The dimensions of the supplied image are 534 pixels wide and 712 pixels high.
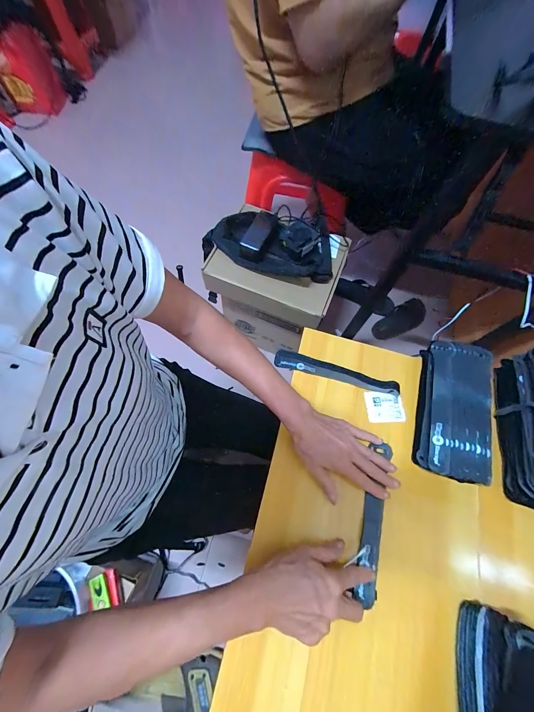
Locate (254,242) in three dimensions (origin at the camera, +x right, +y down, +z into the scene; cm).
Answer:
(-3.1, -28.5, 70.3)

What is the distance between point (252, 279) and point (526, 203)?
54.9cm

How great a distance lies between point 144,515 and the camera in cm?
40.9

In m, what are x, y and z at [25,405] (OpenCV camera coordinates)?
(-0.138, 0.028, 0.160)

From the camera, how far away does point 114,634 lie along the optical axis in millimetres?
261

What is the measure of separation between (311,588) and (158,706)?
70.3 centimetres

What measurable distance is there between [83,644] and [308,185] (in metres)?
0.97

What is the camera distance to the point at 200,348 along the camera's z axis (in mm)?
369

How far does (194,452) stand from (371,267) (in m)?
0.93

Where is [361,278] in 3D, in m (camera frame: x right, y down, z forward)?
(0.389, -0.318, 1.147)

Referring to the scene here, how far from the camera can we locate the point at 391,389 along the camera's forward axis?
1.448 ft

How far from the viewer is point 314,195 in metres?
0.83

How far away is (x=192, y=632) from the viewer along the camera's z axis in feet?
0.89

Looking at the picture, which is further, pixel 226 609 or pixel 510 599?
pixel 510 599

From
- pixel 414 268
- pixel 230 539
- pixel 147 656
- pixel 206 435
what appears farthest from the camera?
pixel 414 268

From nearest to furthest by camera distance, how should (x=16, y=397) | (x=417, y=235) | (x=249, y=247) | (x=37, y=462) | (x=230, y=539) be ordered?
1. (x=16, y=397)
2. (x=37, y=462)
3. (x=249, y=247)
4. (x=230, y=539)
5. (x=417, y=235)

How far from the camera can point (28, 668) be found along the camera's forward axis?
8.95 inches

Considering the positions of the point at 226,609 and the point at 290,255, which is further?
the point at 290,255

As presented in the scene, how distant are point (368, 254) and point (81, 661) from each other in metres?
1.15

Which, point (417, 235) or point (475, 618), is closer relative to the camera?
point (475, 618)

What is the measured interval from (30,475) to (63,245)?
0.527 feet

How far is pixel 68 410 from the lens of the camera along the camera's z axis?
8.32 inches

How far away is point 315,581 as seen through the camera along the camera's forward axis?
11.94 inches
